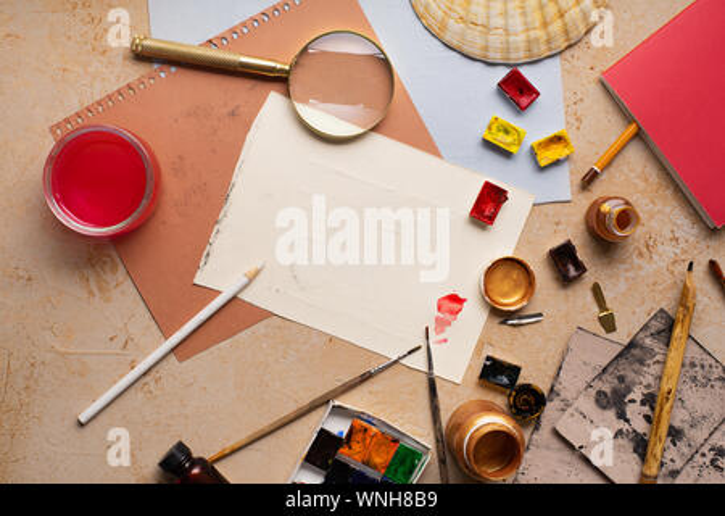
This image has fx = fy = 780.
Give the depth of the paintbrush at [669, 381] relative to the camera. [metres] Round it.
0.56 m

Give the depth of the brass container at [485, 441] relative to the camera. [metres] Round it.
0.54 m

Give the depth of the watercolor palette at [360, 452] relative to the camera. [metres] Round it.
0.54 m

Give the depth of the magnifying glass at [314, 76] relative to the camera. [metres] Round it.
0.55 m

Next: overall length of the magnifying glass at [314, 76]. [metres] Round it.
0.19 m

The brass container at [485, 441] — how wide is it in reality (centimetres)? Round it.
5 cm

